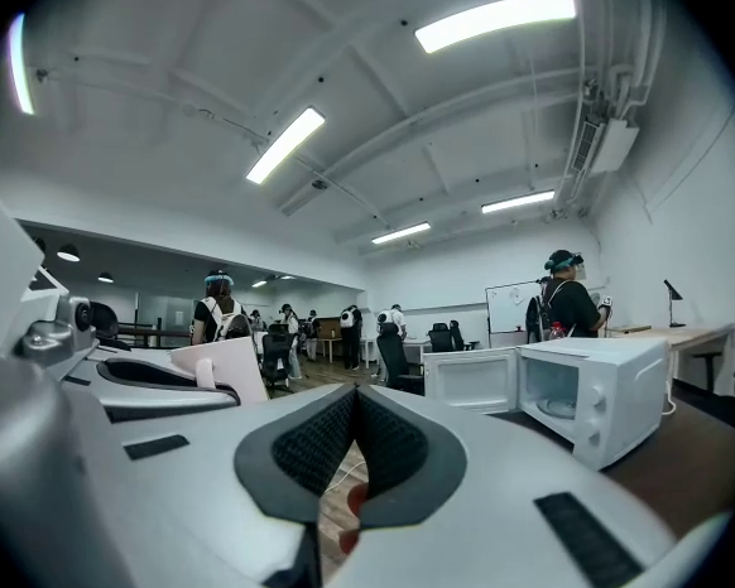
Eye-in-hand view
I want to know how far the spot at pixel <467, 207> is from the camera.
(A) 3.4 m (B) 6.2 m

A

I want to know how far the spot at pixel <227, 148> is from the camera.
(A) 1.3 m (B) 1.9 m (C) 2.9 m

B

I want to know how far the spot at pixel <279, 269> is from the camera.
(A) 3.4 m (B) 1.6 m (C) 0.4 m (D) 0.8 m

A

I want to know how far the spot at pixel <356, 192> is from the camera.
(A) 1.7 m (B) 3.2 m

B

